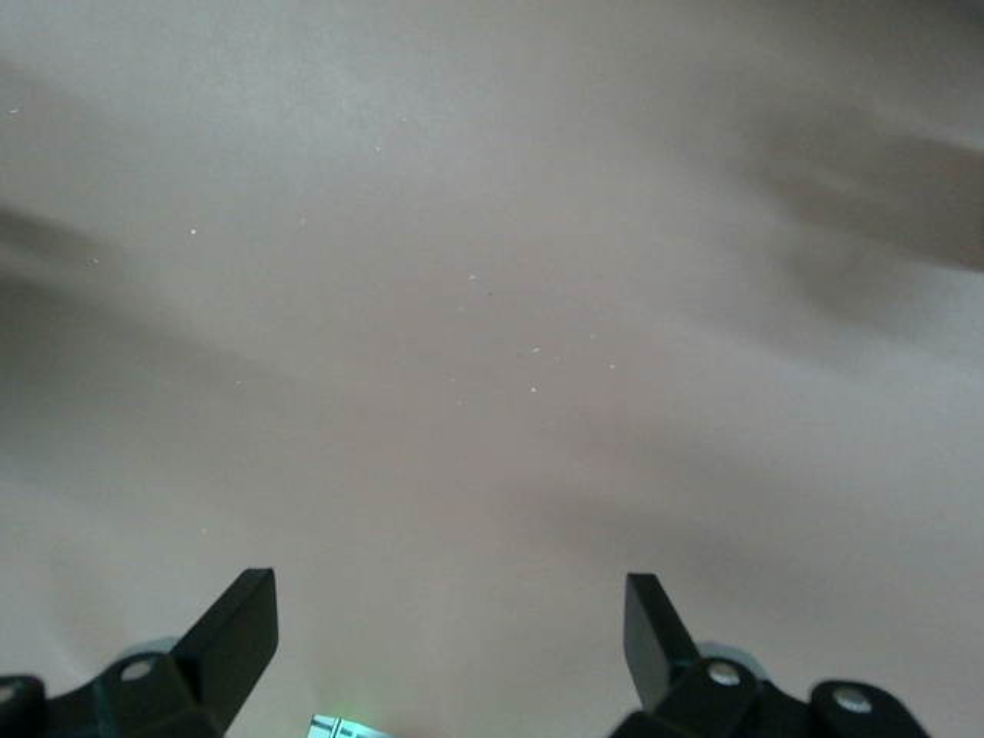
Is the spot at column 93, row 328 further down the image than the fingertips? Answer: No.
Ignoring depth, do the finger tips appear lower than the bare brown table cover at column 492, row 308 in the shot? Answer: Yes.
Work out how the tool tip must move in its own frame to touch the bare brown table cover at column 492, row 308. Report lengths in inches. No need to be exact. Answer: Using the gripper's own axes, the move from the fingertips to the bare brown table cover at column 492, row 308 is 0 in to the right, 3 in up and 16 in forward.
